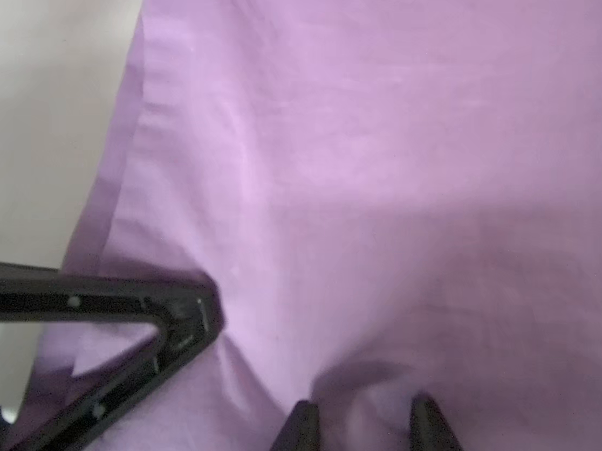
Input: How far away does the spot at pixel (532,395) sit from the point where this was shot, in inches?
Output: 3.4 in
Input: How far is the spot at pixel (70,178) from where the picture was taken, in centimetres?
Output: 15.3 cm
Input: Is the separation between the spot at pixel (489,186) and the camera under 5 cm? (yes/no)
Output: no
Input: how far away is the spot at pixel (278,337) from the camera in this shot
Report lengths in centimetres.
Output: 10.7 cm
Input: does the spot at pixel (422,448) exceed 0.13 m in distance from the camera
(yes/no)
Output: no
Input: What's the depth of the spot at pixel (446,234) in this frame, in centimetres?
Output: 9.7 cm
